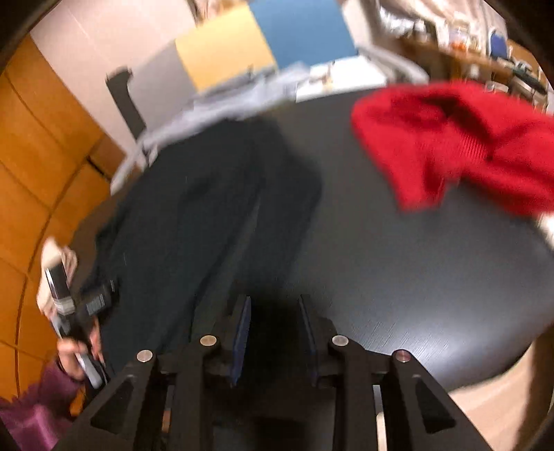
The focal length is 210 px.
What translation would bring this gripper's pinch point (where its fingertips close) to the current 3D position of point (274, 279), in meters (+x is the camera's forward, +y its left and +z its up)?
(0.088, 0.000, -0.002)

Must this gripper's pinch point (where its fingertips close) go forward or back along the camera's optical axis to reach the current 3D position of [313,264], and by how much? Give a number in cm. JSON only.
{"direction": "forward", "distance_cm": 8.1}

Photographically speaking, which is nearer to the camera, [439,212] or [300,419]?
[300,419]

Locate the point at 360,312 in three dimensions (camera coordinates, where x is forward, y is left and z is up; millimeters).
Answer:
(172, -77, -63)

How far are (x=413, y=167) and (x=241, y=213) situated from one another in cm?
22.9

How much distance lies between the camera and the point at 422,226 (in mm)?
184

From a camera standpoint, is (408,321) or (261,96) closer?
(408,321)

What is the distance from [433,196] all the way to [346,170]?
0.386ft

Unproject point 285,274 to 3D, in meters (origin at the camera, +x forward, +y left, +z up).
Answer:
(0.216, -0.013, -0.034)

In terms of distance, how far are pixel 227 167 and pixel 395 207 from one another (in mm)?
255

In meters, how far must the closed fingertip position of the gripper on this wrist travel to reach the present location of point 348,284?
0.090

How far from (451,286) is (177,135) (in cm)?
98.0

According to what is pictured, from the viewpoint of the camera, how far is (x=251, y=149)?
331mm

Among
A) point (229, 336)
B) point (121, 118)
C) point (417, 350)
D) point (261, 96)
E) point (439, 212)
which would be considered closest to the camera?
point (229, 336)

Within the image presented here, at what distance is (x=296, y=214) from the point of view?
248mm

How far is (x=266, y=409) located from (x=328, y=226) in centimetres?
19.9

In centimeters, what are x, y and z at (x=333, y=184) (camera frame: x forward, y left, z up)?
(25.4, -7.5, 7.0)

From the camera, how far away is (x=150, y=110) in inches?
32.92

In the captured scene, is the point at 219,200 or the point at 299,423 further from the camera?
the point at 219,200

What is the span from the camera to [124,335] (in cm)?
24.5

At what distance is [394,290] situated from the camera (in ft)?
0.553

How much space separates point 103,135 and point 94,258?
1263mm

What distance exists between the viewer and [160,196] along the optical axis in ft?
1.224

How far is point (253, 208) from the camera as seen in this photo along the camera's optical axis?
0.897ft

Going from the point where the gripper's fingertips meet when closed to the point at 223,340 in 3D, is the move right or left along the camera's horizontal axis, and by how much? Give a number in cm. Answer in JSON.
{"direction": "left", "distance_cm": 2.2}

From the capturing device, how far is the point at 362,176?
24.4 centimetres

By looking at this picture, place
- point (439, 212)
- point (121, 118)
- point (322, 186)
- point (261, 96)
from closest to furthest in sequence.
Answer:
point (439, 212)
point (322, 186)
point (261, 96)
point (121, 118)
